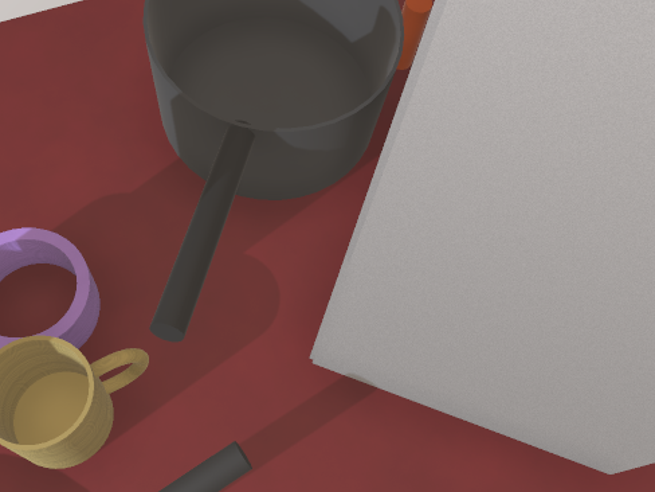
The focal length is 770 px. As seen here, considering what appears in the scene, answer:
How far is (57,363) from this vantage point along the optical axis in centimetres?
55.4

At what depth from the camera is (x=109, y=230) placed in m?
0.63

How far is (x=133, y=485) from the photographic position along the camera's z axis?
554 millimetres

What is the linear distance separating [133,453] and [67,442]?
3.19 inches

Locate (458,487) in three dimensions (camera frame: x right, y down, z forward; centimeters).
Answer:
(10.0, 18.3, 58.0)

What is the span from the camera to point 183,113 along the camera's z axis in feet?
1.90

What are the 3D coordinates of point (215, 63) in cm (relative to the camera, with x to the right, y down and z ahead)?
(-10.2, -16.6, 70.2)

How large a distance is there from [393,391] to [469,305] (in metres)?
0.21

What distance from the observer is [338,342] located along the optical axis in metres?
0.54

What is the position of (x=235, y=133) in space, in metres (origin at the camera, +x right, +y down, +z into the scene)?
(-0.065, -0.080, 0.546)

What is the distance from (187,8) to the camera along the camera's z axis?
26.21 inches

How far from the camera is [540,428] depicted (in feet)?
1.81

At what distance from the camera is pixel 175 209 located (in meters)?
0.64

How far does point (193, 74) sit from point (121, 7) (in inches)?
4.01

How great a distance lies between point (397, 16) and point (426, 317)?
27.7 cm

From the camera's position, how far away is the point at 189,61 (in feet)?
2.29
